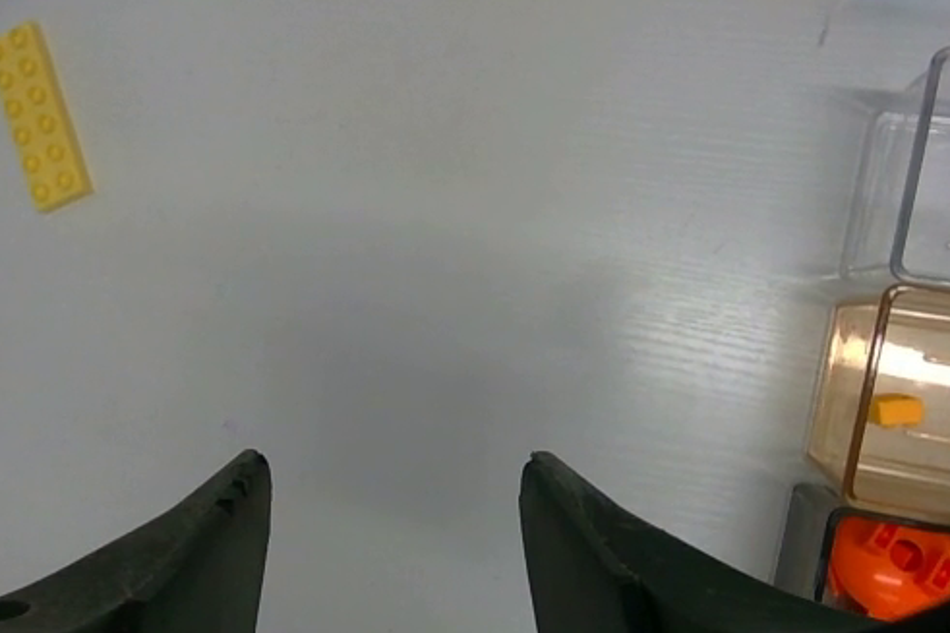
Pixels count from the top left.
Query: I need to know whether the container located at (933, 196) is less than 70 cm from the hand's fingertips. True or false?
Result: True
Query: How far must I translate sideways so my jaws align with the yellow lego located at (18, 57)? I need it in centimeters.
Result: Left by 20.0 cm
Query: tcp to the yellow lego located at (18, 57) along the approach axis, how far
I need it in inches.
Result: Approx. 11.9 in
